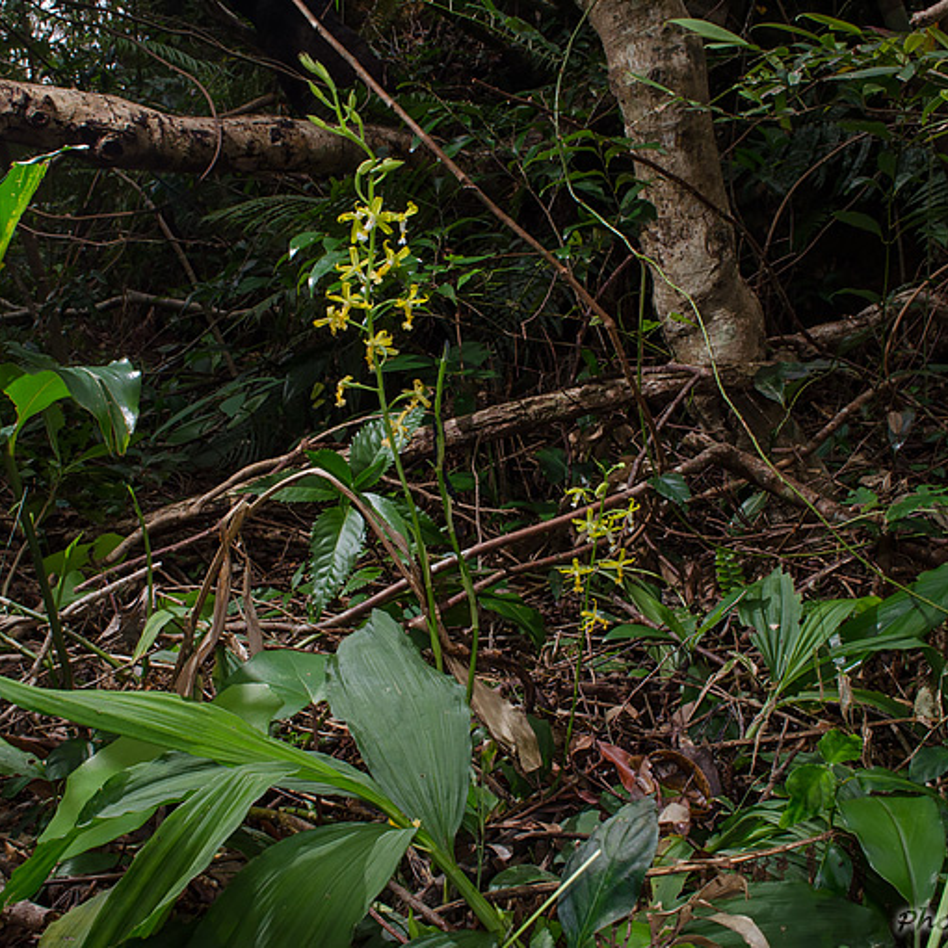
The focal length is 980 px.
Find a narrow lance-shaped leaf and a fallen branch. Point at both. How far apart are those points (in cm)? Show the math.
Narrow lance-shaped leaf: pixel (149, 724), depth ≈ 62.0 cm
Fallen branch: pixel (454, 437), depth ≈ 151.5 cm
Offset across the image ≈ 32.0 cm
Depth offset = 151.5 - 62.0 = 89.5 cm
Straight-line distance = √(offset across the image² + depth offset²) = √(32.0² + 89.5²) = 95.0 cm
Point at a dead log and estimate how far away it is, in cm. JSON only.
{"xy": [80, 119], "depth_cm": 194.1}
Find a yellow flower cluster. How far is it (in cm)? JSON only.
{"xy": [367, 281], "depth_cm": 81.3}
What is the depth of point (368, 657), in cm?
76.5
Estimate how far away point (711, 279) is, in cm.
150.6
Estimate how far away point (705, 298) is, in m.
1.509
